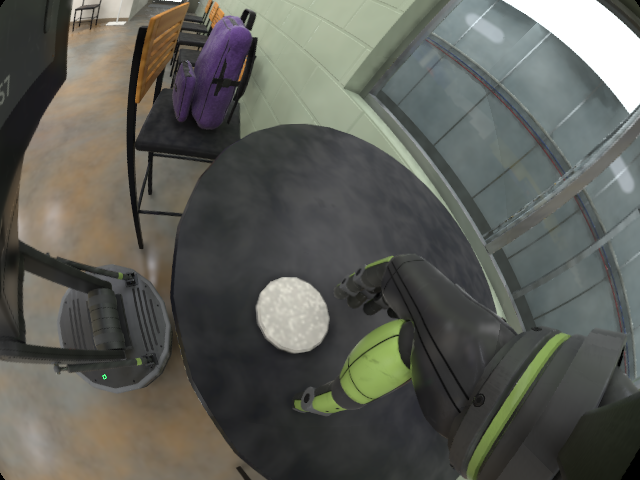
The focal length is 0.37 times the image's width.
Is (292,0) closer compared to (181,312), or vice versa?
(181,312)

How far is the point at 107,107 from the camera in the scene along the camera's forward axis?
4.104 feet

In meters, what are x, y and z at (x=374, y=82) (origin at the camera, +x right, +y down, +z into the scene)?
(0.225, -0.650, 0.820)

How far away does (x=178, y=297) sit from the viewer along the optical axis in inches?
6.23

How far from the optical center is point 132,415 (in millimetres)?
611

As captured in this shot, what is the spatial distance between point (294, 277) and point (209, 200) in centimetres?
11.4

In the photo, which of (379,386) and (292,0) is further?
(292,0)

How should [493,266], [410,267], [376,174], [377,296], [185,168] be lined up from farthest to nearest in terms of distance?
[185,168], [493,266], [376,174], [377,296], [410,267]

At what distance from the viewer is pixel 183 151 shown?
65.0 cm

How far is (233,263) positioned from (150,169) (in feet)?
4.191

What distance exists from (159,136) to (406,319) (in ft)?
2.761

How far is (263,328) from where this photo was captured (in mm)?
177

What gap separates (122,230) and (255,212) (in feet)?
4.217

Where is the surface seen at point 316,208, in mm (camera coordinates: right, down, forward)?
(-4, -39, 295)

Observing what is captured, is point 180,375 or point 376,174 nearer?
point 376,174

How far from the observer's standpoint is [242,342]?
6.62 inches

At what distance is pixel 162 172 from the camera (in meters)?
1.324

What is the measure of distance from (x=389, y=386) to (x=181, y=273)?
0.168 m

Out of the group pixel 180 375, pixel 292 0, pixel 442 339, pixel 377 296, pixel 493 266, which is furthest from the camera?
pixel 292 0

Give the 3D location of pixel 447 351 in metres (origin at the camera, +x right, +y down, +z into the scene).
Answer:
(0.041, 0.036, 0.064)

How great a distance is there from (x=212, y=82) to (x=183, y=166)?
110.0 centimetres

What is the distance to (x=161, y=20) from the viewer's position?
31.2 cm

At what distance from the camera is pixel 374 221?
35.0 centimetres
